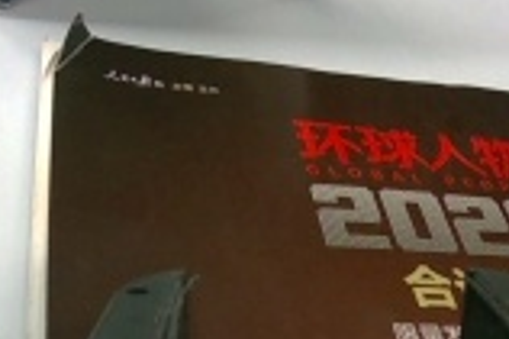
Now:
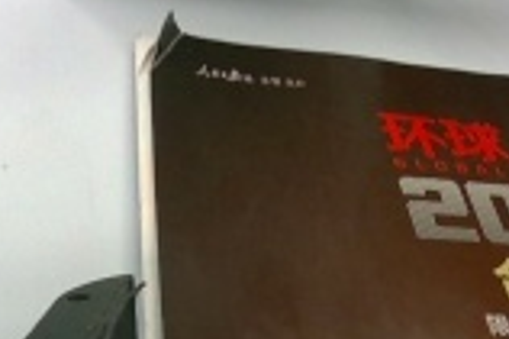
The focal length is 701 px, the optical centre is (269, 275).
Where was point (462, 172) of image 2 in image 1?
[377, 179]
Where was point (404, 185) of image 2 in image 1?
[315, 192]
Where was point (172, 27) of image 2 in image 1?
[80, 29]
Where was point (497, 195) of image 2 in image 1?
[412, 202]
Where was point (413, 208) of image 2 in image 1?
[324, 215]
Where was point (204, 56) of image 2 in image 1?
[113, 60]
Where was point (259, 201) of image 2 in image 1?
[162, 209]
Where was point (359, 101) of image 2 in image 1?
[274, 108]
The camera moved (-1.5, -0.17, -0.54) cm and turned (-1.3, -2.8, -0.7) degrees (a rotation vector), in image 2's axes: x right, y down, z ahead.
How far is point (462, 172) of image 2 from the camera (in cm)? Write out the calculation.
Match in image 1: (377, 179)
Lens distortion: small
Corrected for the turn = (377, 179) rotated by (1.3, 2.8, 0.7) degrees = (414, 163)
Disparity in x = 414 - 462 = -48 px
Pixels from centre = 414 - 269 = 145 px
Depth = (focal length * move right - pixels from centre * move ahead) / disparity = (701 * (-1.5) - 145 * (-0.54)) / (-48) = (-1051.5 - (-78.3)) / (-48) = -973.2 / (-48) = 20.3 cm
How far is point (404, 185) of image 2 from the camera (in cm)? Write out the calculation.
Match in image 1: (315, 192)
Lens distortion: small
Corrected for the turn = (315, 192) rotated by (1.3, 2.8, 0.7) degrees = (351, 176)
Disparity in x = 351 - 404 = -53 px
Pixels from centre = 351 - 269 = 82 px
Depth = (focal length * move right - pixels from centre * move ahead) / disparity = (701 * (-1.5) - 82 * (-0.54)) / (-53) = (-1051.5 - (-44.28)) / (-53) = -1007.22 / (-53) = 19.0 cm
